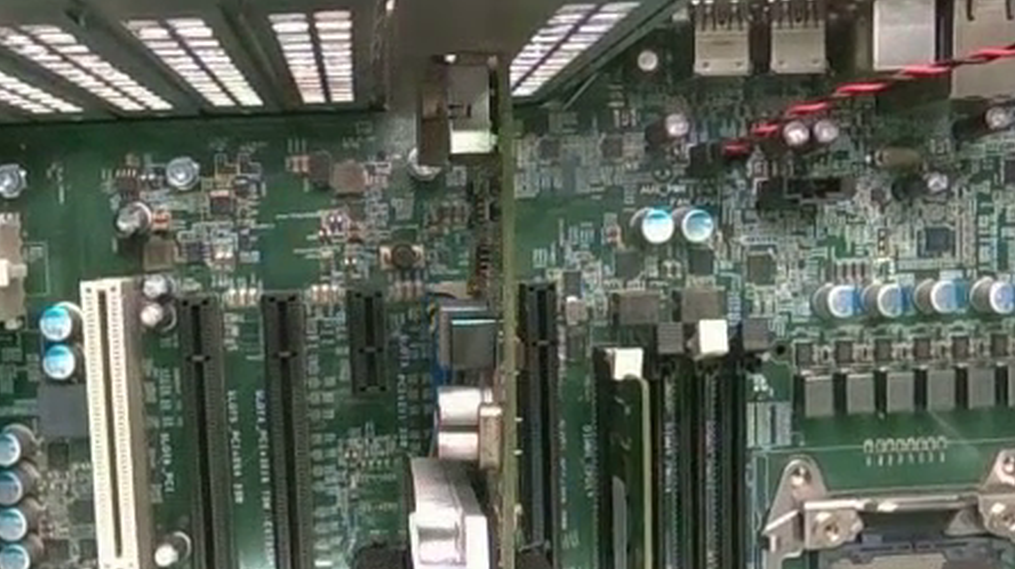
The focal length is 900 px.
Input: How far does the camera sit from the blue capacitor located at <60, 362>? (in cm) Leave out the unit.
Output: 21.2
